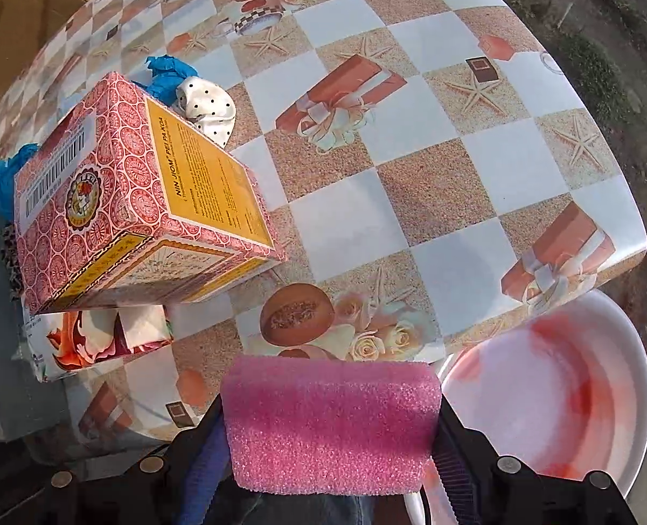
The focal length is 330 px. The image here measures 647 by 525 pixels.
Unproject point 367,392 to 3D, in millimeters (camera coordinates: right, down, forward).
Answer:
(13, 37, 91)

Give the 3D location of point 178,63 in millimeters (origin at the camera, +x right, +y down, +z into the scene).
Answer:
(-118, -170, 221)

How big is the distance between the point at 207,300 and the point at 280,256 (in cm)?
6.7

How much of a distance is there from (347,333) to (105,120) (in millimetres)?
171

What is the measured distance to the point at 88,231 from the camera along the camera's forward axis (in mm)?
90

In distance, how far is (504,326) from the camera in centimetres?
18.1

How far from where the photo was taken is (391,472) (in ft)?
0.294

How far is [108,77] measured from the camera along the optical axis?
0.094 meters

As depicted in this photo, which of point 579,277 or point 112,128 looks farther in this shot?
point 579,277

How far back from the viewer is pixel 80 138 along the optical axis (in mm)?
94

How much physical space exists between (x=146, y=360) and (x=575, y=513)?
0.286 m

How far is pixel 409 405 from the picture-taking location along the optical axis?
9.0 cm

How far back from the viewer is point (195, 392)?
0.226 meters

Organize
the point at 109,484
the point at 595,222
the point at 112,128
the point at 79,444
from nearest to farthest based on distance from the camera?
the point at 109,484 → the point at 112,128 → the point at 595,222 → the point at 79,444

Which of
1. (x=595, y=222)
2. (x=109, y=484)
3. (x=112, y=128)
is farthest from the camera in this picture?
(x=595, y=222)

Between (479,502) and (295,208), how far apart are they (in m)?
0.186

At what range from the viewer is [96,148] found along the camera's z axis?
0.090 meters

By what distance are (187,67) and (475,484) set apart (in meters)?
0.312

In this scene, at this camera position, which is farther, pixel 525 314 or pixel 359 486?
pixel 525 314

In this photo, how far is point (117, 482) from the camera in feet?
0.190

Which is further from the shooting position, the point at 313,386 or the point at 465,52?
the point at 465,52

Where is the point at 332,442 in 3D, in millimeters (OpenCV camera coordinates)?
(3, 54, 90)

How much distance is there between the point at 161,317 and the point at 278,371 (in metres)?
0.160
